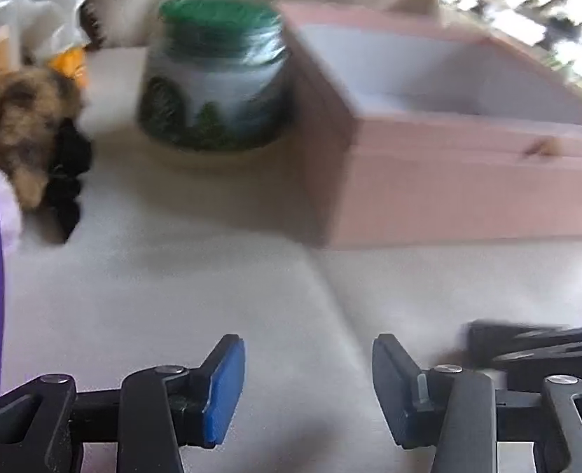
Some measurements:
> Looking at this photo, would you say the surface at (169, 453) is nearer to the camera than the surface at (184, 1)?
Yes
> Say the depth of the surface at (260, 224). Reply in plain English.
Somewhere near 24.9 centimetres.
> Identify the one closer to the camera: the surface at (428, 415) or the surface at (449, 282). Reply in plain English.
The surface at (428, 415) is nearer the lens.
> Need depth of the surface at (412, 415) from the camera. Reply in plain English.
It's about 9.8 centimetres away.
